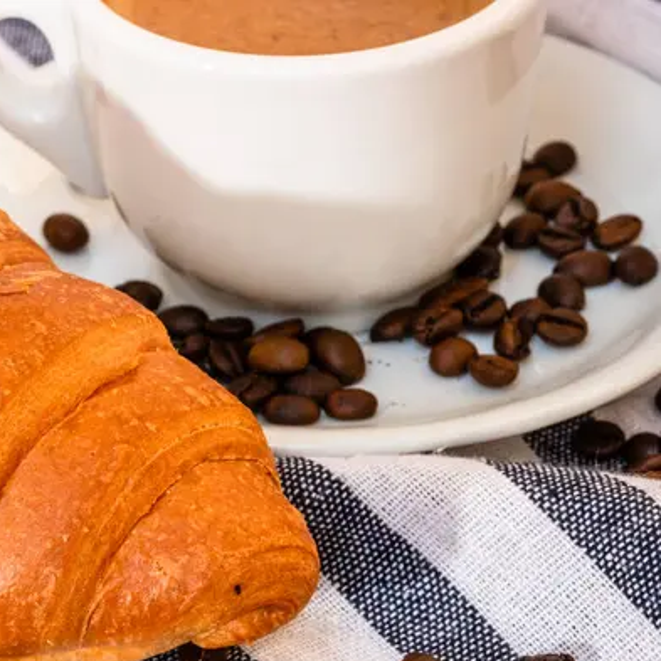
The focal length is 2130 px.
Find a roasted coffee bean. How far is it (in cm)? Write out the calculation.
Pixel: (587, 268)
Edges: (557, 264), (611, 271)
Apparent span = √((611 - 557)² + (271 - 264)²) = 54 px
Actual span ≈ 1.1 cm
Depth = focal length × actual span / apparent span = 2130 × 1.1 / 54 = 43.4 cm
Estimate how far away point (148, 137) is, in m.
0.389
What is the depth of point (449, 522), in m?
0.356
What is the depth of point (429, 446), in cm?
37.6
